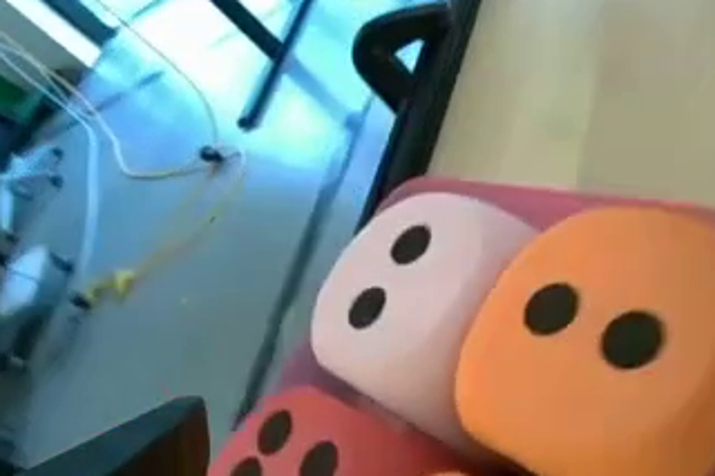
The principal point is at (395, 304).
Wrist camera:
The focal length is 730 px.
Please report the offset of the pale pink die from the fingertips as a signed x, y, z triple in cm along the camera axes x right, y down, z forward. -> (-0.8, -1.7, 13.2)
